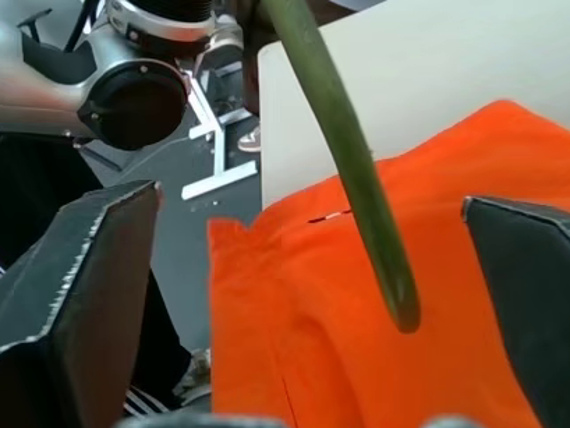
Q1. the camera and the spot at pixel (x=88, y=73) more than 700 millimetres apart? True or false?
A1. False.

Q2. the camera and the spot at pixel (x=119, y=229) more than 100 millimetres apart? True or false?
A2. False.

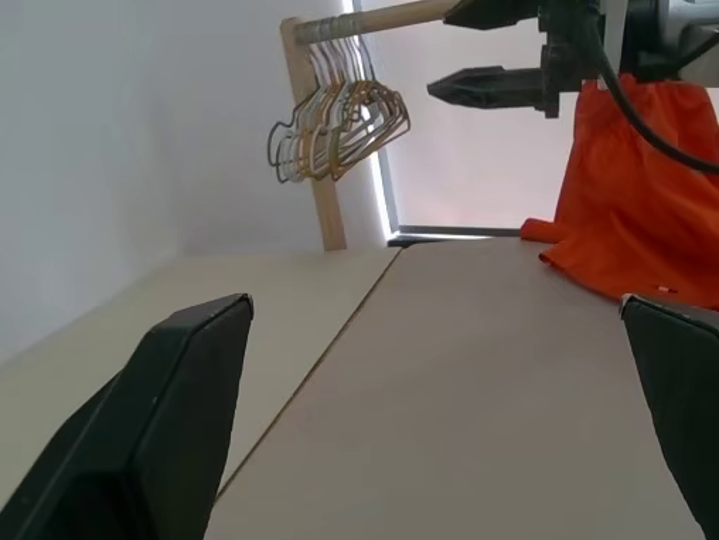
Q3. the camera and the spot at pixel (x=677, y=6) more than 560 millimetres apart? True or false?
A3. False.

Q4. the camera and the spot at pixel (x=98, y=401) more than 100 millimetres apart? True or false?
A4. False.

